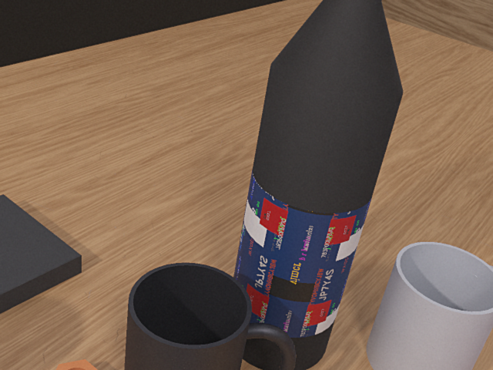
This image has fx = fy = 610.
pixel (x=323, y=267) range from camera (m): 0.426
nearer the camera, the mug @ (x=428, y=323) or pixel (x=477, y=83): mug @ (x=428, y=323)
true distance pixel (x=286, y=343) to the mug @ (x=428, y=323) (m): 0.115
